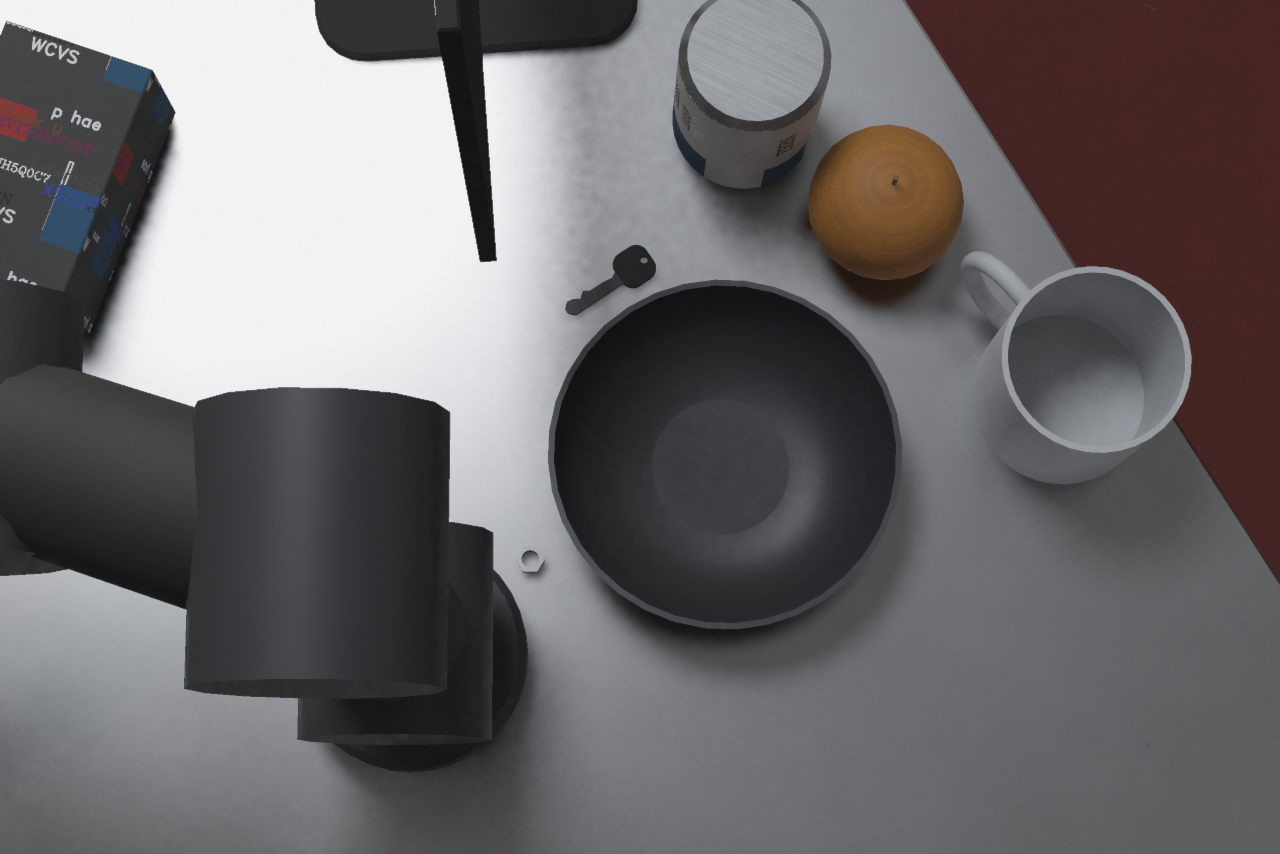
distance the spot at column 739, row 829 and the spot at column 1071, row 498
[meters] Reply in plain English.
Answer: I get 0.24 meters.
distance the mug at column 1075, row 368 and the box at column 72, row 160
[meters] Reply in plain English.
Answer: I get 0.52 meters.
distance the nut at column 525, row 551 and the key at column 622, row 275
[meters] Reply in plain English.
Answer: I get 0.15 meters.
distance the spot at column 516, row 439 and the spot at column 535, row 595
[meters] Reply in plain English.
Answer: I get 0.08 meters.
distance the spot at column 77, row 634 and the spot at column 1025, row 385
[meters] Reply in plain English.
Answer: I get 0.50 meters.
